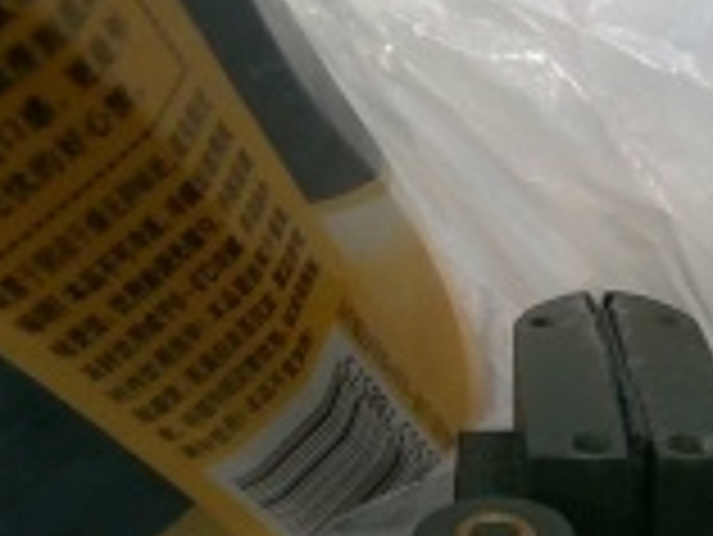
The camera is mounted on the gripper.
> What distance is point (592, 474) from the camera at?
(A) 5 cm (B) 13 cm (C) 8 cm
(C) 8 cm
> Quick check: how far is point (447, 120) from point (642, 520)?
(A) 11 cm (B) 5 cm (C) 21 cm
(A) 11 cm
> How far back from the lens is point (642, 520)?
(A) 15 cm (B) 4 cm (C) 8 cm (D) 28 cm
(C) 8 cm
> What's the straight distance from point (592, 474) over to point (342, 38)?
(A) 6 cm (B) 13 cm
(B) 13 cm
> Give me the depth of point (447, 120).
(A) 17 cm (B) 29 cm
(A) 17 cm
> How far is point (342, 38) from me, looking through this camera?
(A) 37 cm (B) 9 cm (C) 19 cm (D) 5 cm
(C) 19 cm
